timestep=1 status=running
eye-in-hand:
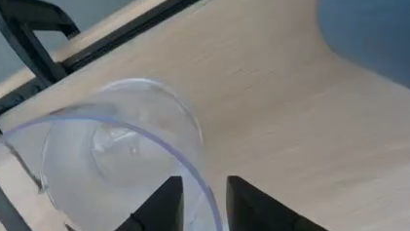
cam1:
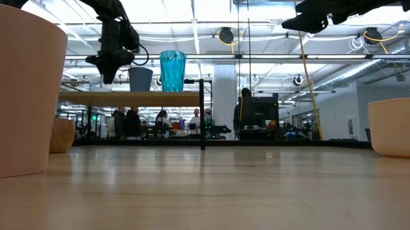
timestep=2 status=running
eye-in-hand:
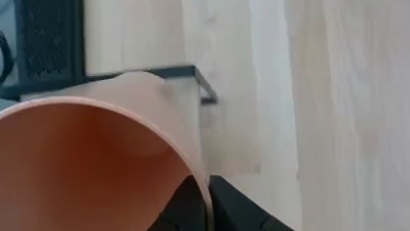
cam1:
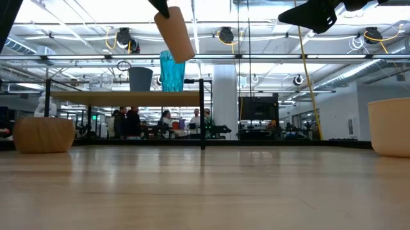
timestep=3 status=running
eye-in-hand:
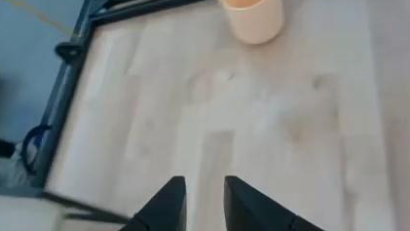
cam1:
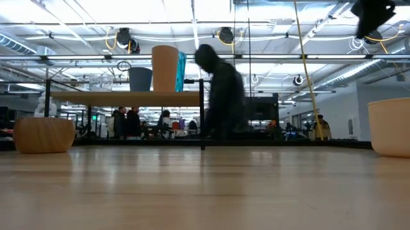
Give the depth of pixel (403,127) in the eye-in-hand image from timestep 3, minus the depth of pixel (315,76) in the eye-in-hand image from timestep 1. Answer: 9.8 inches
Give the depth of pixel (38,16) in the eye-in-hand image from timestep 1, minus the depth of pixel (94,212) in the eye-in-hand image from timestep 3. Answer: -3.9 inches
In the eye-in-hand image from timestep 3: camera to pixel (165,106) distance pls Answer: ~21.4 inches
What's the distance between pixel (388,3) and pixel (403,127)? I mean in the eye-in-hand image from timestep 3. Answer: ~7.9 inches
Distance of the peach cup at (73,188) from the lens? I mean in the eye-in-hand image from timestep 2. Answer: ~5.5 inches
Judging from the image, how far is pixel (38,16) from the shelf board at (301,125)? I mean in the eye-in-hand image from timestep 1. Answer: ~10.1 inches
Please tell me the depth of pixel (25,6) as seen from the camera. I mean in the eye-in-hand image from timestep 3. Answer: ~110.1 inches
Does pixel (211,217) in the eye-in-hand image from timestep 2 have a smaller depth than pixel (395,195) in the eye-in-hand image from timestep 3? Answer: yep
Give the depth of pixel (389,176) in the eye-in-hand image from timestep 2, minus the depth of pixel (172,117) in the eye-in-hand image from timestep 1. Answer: 9.6 inches
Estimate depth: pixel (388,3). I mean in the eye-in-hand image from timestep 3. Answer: ~19.3 inches
